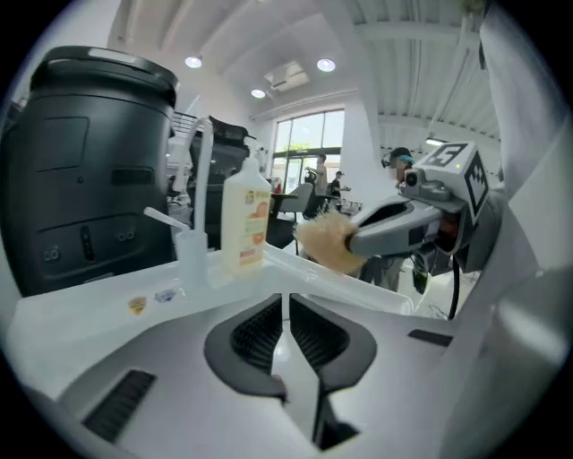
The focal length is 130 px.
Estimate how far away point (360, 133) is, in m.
3.54
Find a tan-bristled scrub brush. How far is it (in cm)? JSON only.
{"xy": [323, 237], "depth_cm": 13.5}
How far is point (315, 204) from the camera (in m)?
2.20
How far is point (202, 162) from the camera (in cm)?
19.6
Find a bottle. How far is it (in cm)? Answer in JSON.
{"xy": [245, 190], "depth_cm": 26.4}
